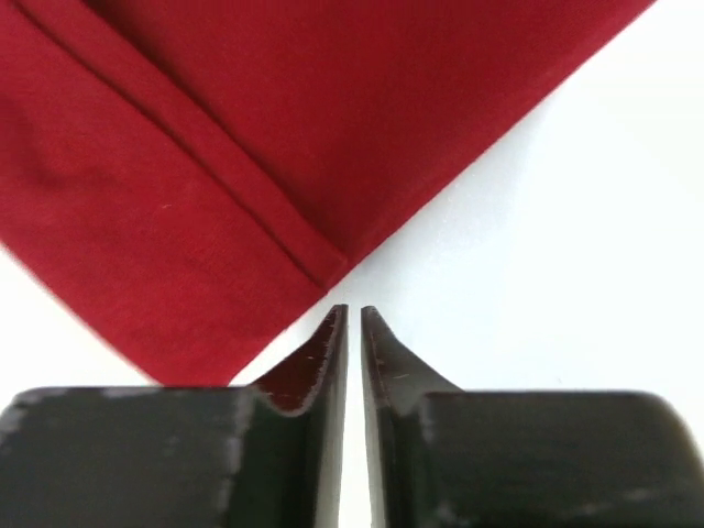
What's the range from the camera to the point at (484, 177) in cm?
15.3 cm
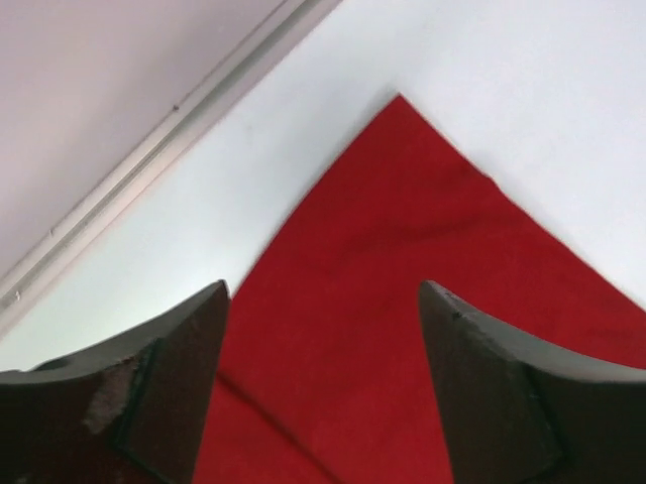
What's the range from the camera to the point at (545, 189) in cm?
27.6 cm
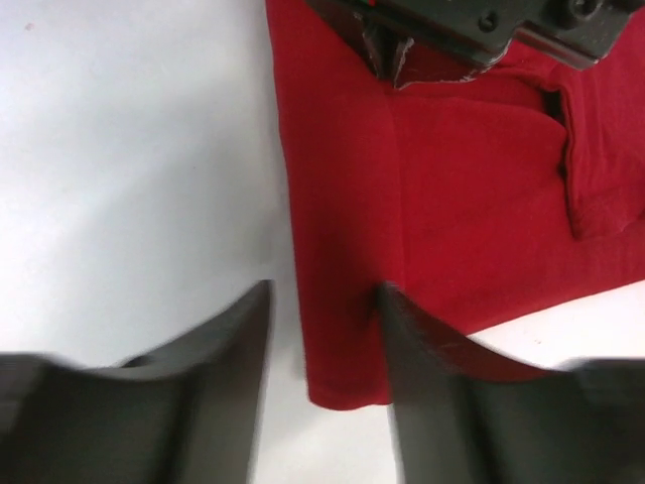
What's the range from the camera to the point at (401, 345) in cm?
10.4 cm
